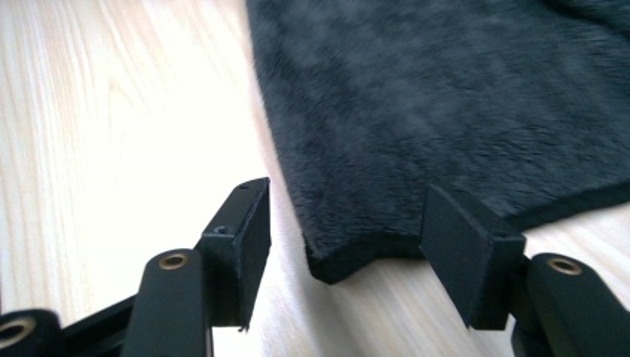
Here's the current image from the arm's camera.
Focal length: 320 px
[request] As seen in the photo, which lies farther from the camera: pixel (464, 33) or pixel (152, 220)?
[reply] pixel (464, 33)
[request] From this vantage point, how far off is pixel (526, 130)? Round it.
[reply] 15 cm
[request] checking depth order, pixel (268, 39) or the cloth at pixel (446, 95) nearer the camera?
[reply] the cloth at pixel (446, 95)
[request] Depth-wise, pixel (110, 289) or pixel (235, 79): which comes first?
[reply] pixel (110, 289)
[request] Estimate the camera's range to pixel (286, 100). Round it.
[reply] 17 cm
